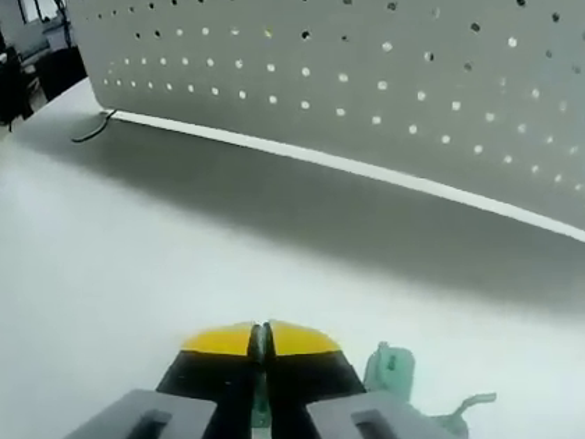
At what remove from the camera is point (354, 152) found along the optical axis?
214 millimetres

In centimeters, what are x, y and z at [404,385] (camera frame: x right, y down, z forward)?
(5.8, 8.4, 12.3)

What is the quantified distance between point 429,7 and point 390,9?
0.02 m

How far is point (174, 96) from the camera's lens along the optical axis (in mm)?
234

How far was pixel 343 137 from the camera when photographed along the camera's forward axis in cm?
20.7

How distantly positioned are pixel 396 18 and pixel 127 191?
0.757 ft

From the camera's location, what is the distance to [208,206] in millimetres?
204

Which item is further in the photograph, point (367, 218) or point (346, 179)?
point (346, 179)

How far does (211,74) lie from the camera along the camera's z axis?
0.20 m

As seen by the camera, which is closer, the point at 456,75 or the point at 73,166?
the point at 456,75

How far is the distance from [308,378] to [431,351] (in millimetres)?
100

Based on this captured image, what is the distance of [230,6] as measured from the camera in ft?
0.51

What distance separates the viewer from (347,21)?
142 mm

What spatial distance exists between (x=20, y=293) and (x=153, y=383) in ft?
0.43

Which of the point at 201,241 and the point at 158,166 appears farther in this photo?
the point at 158,166

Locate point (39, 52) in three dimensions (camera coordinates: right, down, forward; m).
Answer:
(-3.163, -2.033, 2.216)

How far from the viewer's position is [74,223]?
18.9 centimetres
